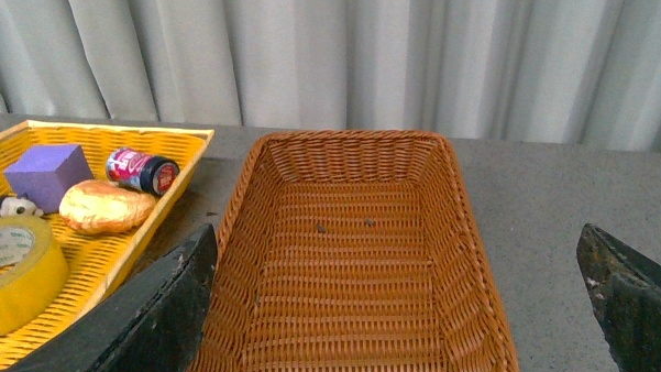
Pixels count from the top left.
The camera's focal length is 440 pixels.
From the current fingertip position, the tape is reached by moving 0.298m to the left, 0.228m down and 0.184m forward.
The brown basket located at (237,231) lies ahead of the gripper tips, along the gripper axis, by 0.240m.
Compared with the jaws, the brown basket is off to the left.
